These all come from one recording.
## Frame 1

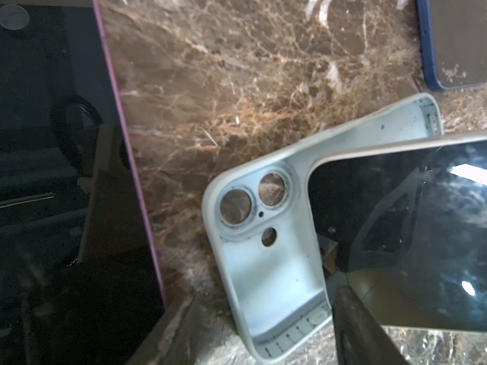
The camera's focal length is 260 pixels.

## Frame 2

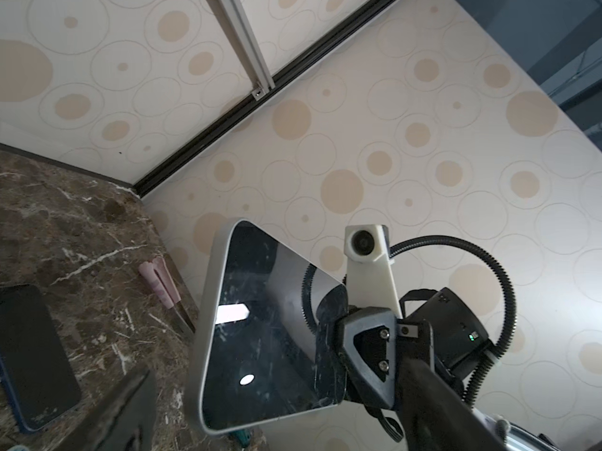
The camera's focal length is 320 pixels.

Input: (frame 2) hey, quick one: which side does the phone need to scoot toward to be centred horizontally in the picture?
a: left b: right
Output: b: right
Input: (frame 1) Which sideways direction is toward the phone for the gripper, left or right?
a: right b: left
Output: a: right
